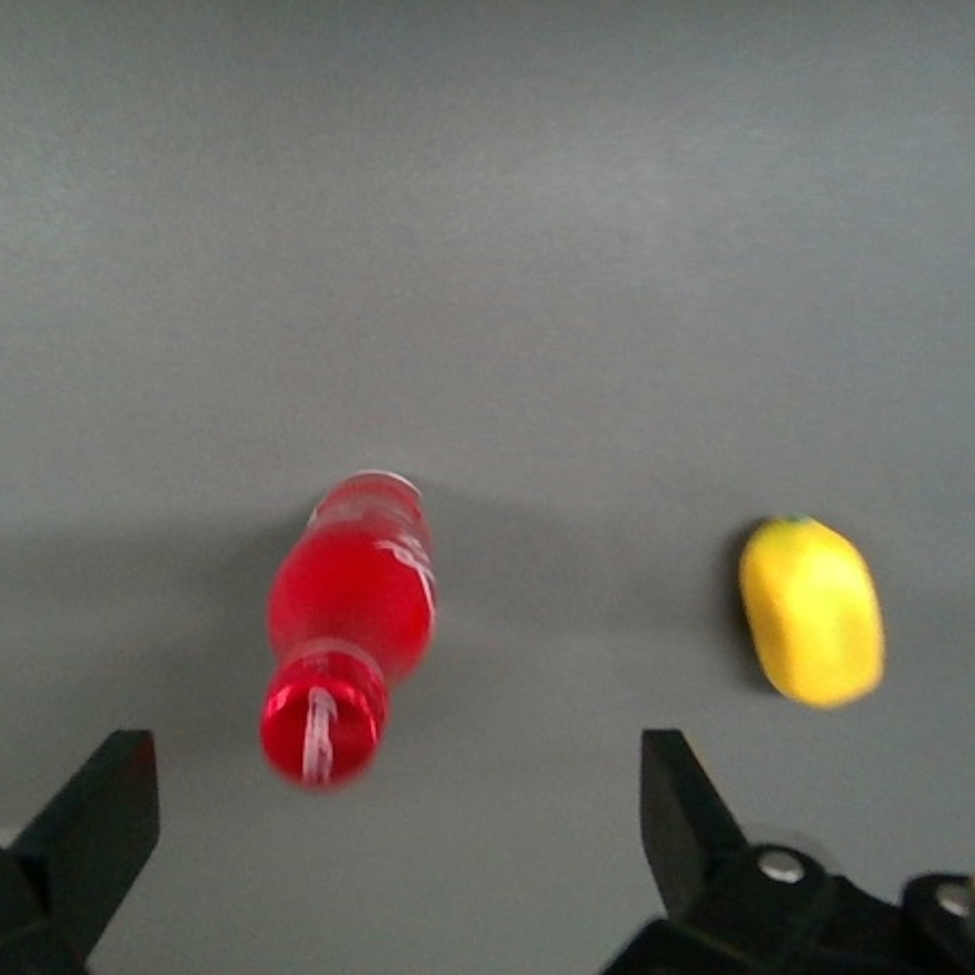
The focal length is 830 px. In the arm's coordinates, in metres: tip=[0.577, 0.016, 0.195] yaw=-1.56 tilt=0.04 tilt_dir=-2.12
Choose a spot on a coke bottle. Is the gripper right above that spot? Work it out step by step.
Coke bottle: at (350, 619)
Going straight down, the gripper lands at: (398, 622)
Error right in the image ~ -0.012 m
Error up in the image ~ 0.004 m
Image right, in the arm's axes = (cos(yaw), sin(yaw)) = (cos(-1.56), sin(-1.56)) = (0.011, -1.000)
Image up, in the arm's axes = (-sin(yaw), cos(yaw)) = (1.000, 0.011)
Move = error right * image right + error up * image up = -0.012 * (0.011, -1.000) + 0.004 * (1.000, 0.011) = (0.004, 0.012) m
New position = tip + move = (0.577, 0.016) + (0.004, 0.012) = (0.581, 0.028) m
Distance to move = sqrt(0.004**2 + 0.012**2) = 0.013 m
Lined up (within 0.02 m)? 0.013 < 0.02, so yes
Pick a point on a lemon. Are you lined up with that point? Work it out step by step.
Lemon: at (811, 611)
Going straight down, the gripper lands at: (398, 622)
Error right in the image ~ 0.163 m
Error up in the image ~ -0.036 m
Image right, in the arm's axes = (cos(yaw), sin(yaw)) = (cos(-1.56), sin(-1.56)) = (0.011, -1.000)
Image up, in the arm's axes = (-sin(yaw), cos(yaw)) = (1.000, 0.011)
Move = error right * image right + error up * image up = 0.163 * (0.011, -1.000) + (-0.036) * (1.000, 0.011) = (-0.034, -0.163) m
New position = tip + move = (0.577, 0.016) + (-0.034, -0.163) = (0.543, -0.147) m
Distance to move = sqrt((-0.034)**2 + (-0.163)**2) = 0.167 m
Lined up (within 0.02 m)? 0.167 >= 0.02, so no
